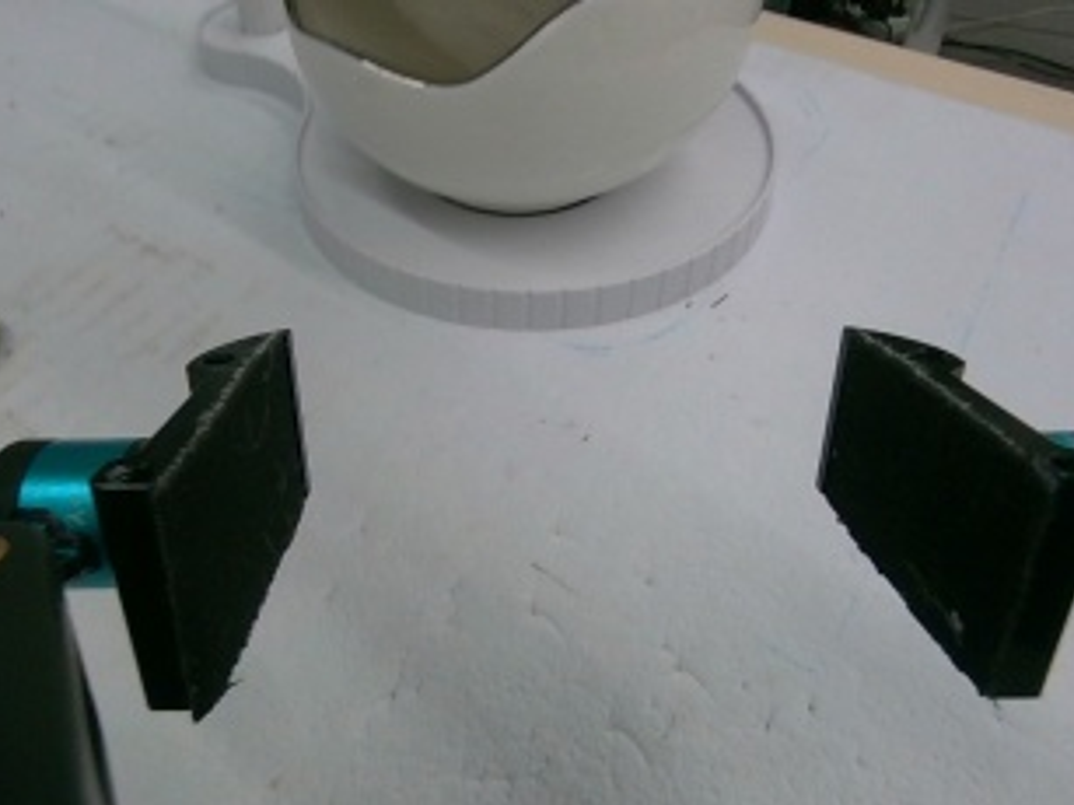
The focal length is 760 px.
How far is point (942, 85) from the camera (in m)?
0.33
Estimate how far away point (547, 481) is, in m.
0.19
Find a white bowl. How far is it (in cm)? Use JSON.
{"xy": [516, 99], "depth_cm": 18.2}
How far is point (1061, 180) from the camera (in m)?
0.27
